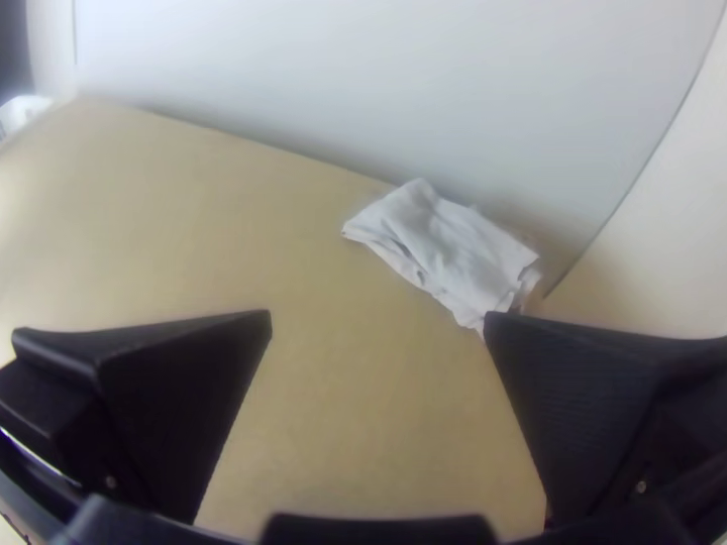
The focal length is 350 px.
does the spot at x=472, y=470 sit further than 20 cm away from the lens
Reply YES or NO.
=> YES
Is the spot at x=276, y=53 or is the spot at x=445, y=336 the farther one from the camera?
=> The spot at x=276, y=53
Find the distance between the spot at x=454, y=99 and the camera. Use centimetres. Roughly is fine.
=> ~64 cm
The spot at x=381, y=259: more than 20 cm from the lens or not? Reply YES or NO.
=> YES
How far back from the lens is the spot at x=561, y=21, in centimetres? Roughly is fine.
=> ~45 cm
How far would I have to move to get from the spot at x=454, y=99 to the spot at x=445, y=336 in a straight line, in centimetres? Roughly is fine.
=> ~50 cm
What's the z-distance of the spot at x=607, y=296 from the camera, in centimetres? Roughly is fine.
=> ~72 cm
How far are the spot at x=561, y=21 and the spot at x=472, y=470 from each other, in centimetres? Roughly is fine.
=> ~76 cm
